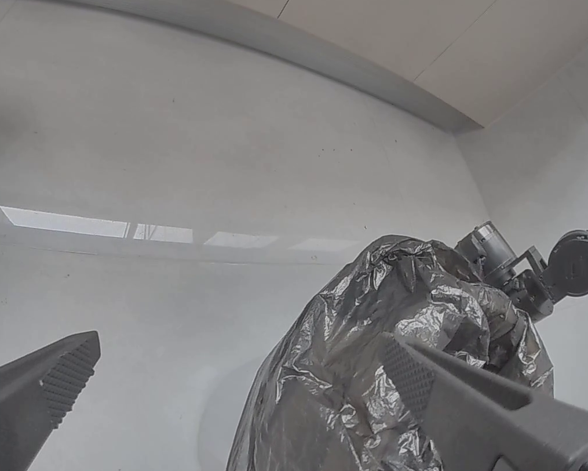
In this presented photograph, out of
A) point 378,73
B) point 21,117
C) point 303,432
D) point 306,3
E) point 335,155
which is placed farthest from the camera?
point 378,73

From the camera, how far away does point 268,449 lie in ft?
0.39

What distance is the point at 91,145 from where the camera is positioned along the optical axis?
0.31 metres

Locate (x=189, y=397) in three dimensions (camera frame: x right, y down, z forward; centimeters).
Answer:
(-10.2, 17.2, 28.6)

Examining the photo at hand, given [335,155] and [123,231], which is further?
[335,155]

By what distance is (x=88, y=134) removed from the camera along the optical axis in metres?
0.31

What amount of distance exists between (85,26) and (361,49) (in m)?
0.53

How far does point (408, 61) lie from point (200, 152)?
0.52m

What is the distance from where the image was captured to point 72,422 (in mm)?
213

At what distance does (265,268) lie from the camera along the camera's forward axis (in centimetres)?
39.2

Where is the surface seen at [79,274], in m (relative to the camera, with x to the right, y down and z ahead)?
(-0.217, 0.047, 0.260)

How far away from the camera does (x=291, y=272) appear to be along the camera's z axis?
412 millimetres

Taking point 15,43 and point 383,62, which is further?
point 383,62

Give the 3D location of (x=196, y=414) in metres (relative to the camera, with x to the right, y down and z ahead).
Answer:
(-0.094, 0.191, 0.283)

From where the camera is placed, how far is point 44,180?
0.26 metres

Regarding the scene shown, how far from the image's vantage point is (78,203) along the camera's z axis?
27.9cm

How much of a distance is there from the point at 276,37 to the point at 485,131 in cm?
76.4

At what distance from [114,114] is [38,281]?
0.788 ft

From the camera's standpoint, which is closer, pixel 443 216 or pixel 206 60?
pixel 206 60

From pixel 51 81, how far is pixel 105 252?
26.7 cm

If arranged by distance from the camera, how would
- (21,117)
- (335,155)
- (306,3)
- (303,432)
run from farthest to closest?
1. (335,155)
2. (306,3)
3. (21,117)
4. (303,432)

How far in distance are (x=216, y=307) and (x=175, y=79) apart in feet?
1.17

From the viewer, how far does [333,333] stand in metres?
0.15
